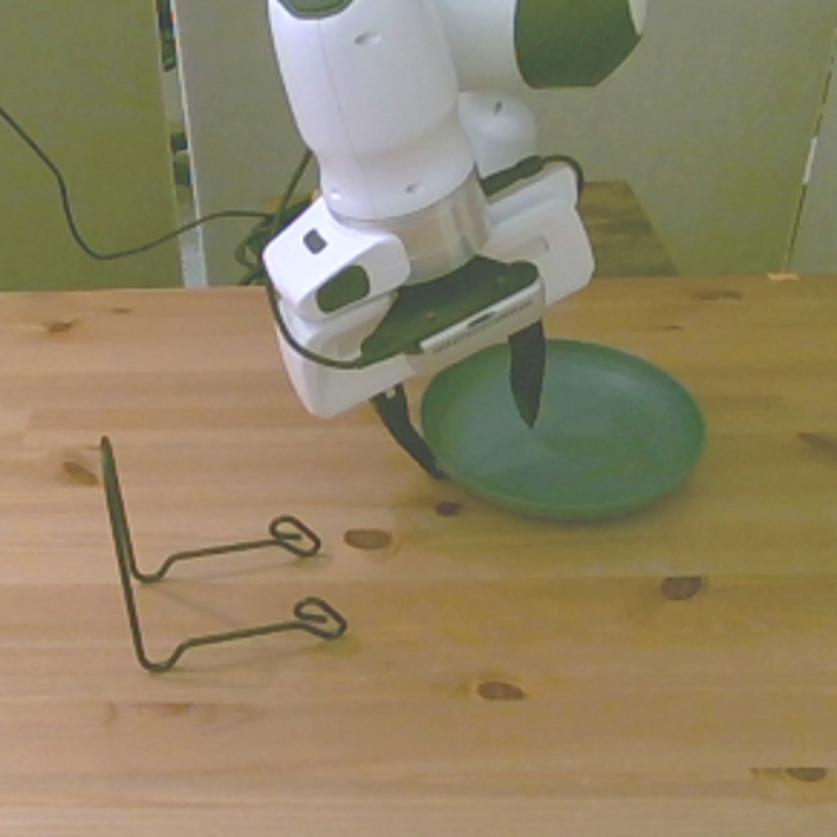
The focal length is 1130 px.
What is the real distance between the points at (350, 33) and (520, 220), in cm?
17.5
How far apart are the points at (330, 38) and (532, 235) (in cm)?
19.5
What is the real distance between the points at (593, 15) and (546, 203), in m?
0.118
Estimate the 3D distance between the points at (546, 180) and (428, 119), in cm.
12.4
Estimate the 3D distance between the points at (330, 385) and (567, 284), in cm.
16.1
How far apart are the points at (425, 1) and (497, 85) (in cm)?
8.9
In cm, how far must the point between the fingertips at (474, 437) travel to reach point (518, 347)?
7.8
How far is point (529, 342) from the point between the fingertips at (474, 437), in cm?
8.3
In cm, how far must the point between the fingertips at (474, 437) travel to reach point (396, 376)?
9.9
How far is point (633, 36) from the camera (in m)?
0.596
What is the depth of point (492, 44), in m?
0.599
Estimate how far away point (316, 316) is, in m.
0.626
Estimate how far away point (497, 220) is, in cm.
65.3
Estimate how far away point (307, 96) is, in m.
0.564
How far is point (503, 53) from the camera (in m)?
0.600
